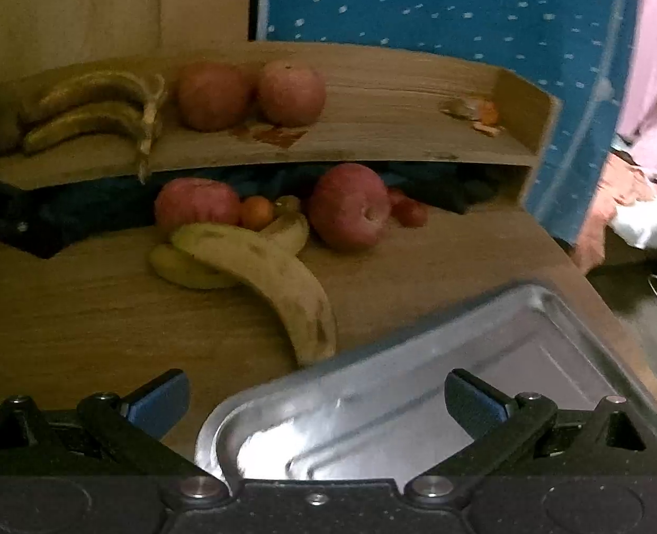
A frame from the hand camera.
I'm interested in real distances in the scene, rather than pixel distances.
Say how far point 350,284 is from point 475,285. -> Approximately 0.108 m
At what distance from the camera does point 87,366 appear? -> Approximately 0.223 m
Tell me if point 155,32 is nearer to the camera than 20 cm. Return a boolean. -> False
